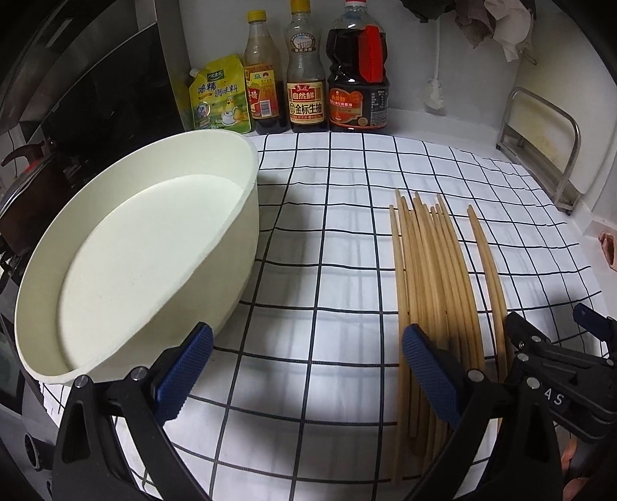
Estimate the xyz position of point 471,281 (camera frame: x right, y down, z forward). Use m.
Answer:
(0.140, 0.019, 0.166)

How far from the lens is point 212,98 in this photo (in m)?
0.359

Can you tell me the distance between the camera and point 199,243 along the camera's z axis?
18.1 centimetres

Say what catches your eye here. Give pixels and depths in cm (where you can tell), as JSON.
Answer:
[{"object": "checked cloth", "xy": [332, 239], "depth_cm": 20.4}, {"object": "pot", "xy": [23, 181]}, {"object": "chopsticks", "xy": [432, 278], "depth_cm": 16.6}, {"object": "wide cream bowl", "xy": [235, 231], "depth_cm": 11.5}]

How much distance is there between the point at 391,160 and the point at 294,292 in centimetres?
22.6

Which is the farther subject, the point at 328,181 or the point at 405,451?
the point at 328,181

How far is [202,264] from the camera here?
0.093 m

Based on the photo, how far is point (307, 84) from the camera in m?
0.294

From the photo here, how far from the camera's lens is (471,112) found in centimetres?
32.9

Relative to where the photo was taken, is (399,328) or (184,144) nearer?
(399,328)

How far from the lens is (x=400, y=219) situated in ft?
0.697

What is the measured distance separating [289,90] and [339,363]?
15.15 inches

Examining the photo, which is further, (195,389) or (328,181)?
(328,181)

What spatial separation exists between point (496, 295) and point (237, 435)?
0.220 metres

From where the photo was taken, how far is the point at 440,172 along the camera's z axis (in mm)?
263

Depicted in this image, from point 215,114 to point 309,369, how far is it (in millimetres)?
464

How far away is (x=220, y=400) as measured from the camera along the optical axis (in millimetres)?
122

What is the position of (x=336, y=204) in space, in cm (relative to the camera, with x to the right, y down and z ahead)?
(2.9, -5.5, 23.4)
